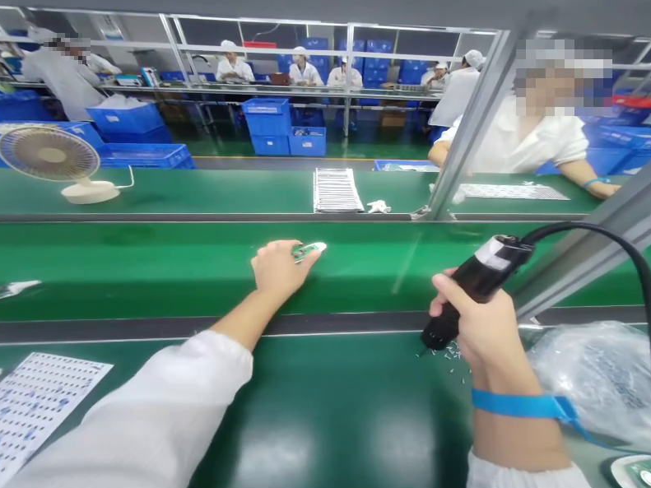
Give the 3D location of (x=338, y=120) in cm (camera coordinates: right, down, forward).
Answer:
(23.7, -298.0, 445.6)

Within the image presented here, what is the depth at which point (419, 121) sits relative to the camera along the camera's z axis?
429.2 centimetres

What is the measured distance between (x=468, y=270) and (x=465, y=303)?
0.04 meters

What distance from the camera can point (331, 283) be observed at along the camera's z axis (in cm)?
52.5

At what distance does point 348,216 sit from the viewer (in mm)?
653

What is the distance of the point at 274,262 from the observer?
1.460ft

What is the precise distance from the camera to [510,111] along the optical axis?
30.25 inches

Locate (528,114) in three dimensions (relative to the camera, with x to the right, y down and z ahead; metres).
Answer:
(0.689, -0.584, 0.778)

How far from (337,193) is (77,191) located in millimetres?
690

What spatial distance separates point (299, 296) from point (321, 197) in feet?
1.24

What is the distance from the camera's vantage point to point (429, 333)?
306 millimetres

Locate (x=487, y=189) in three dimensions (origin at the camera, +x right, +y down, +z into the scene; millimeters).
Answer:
(536, -241, 785)

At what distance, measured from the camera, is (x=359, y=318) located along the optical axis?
392 mm

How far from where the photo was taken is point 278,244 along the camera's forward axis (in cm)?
46.9

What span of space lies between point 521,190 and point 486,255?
0.78m

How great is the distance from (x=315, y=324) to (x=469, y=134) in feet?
1.66

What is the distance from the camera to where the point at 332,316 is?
0.40 m
